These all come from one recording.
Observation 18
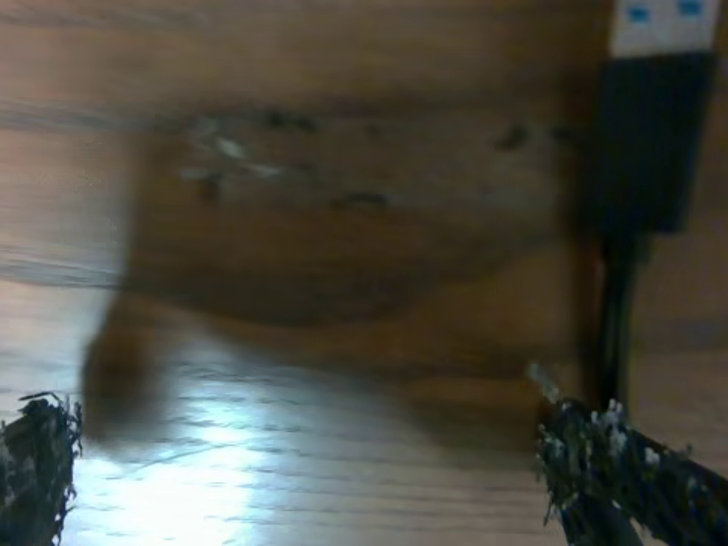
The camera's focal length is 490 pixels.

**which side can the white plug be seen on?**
right

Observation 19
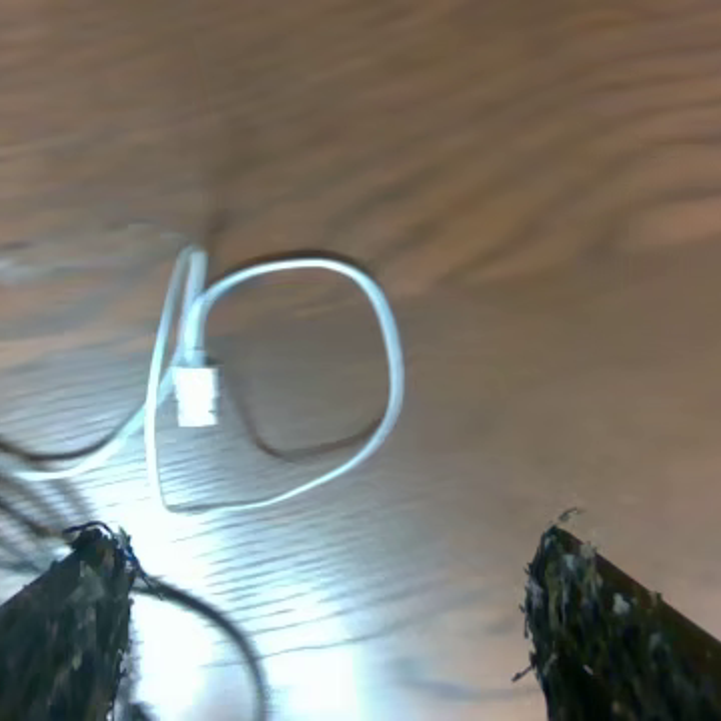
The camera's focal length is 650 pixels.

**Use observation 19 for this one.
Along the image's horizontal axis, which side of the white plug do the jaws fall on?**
right

